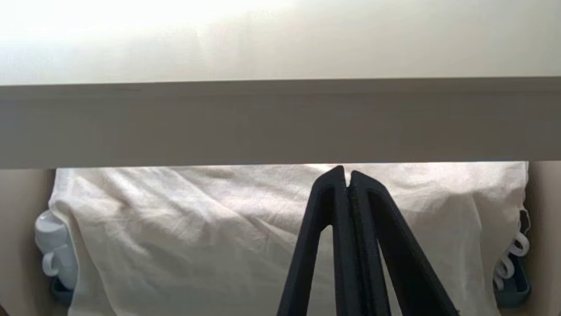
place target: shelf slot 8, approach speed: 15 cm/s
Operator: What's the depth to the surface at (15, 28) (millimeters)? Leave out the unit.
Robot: 555
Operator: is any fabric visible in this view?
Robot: yes, a pale cloth
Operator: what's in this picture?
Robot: A black gripper points toward a white cloth draped over something below a pale ledge, with white cups peeking out at the sides.
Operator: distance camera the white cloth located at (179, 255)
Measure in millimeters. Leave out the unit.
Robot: 794
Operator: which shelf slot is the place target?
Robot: The place target is shelf slot 8.
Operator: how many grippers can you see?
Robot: just one
